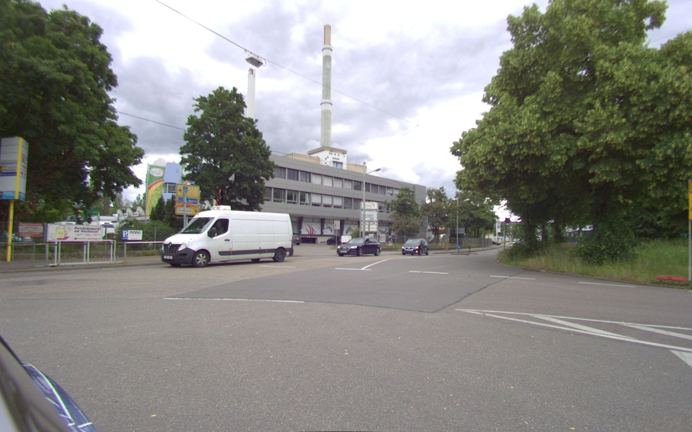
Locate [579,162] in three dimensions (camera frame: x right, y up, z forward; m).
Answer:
(9.95, 2.10, 14.98)

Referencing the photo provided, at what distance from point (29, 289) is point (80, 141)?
10372 millimetres

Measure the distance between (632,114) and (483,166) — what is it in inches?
226

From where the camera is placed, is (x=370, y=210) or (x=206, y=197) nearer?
(x=206, y=197)

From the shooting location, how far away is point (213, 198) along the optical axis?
28710mm

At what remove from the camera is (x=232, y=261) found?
50.5 feet

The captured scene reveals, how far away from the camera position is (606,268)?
567 inches

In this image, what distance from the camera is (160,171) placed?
34.8 m

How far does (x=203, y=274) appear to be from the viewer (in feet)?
39.2

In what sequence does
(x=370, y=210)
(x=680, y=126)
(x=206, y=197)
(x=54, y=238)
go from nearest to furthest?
(x=680, y=126) < (x=54, y=238) < (x=206, y=197) < (x=370, y=210)

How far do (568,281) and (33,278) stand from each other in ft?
55.3

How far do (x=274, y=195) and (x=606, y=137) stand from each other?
4634 centimetres

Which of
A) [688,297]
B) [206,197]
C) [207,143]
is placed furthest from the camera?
[207,143]

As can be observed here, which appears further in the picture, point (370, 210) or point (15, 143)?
point (370, 210)

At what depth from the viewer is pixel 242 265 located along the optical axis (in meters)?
15.8

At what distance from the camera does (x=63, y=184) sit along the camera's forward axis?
18.4m

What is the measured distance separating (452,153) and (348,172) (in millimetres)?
35283

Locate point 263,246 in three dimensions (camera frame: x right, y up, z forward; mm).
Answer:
(-3604, -1434, 16739)

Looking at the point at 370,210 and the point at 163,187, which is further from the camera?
the point at 370,210

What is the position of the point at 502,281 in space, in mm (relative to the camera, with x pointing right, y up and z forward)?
(5247, -2099, 11672)

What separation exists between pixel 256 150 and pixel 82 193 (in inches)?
404

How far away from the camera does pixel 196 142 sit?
2491 cm

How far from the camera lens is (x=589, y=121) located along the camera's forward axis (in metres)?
13.5
